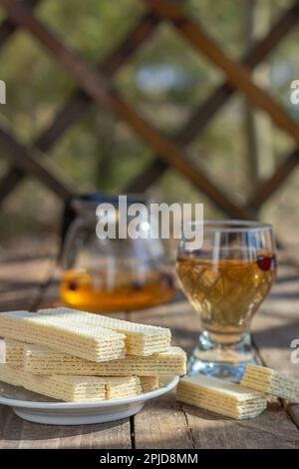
how wide would u say the glass teapot at column 111, row 261 is
About 11.7 cm across.
In the real world, how wide is the glass of tea at column 226, row 290?
About 6.2 cm across.
How much length does the glass of tea at column 226, row 290 have?
About 11.2 cm.
If you measured straight from the glass teapot at column 111, row 261 to the glass of tea at column 226, row 290 with a ruler, what would you get?
It's about 26.9 cm.
The glass of tea at column 226, row 290 vs the glass teapot at column 111, row 261, which is nearer the lens?
The glass of tea is closer.
